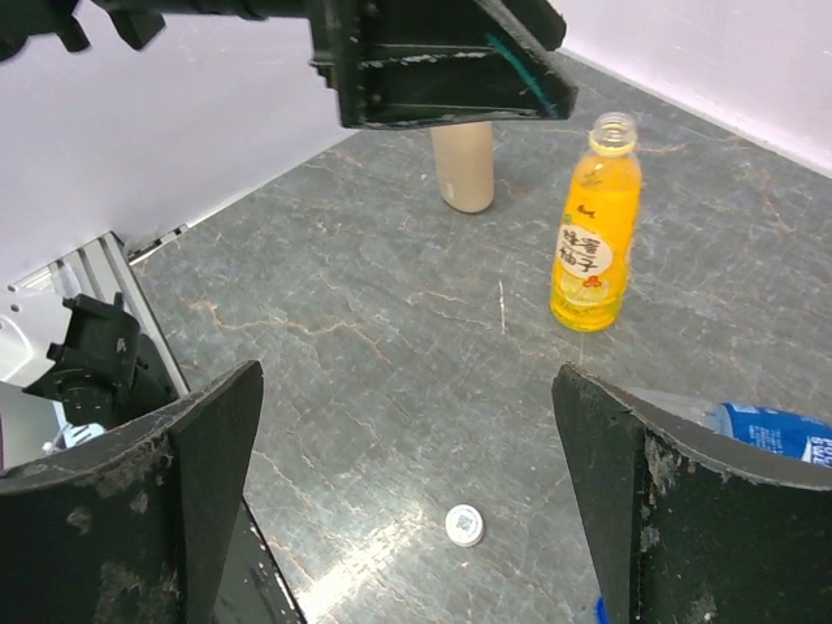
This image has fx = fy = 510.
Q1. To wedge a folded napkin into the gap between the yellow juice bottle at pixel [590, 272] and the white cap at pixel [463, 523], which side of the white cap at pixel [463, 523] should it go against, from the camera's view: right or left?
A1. right

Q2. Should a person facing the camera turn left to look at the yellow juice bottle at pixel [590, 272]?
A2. yes

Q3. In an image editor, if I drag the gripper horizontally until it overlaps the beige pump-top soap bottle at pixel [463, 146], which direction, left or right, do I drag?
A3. right

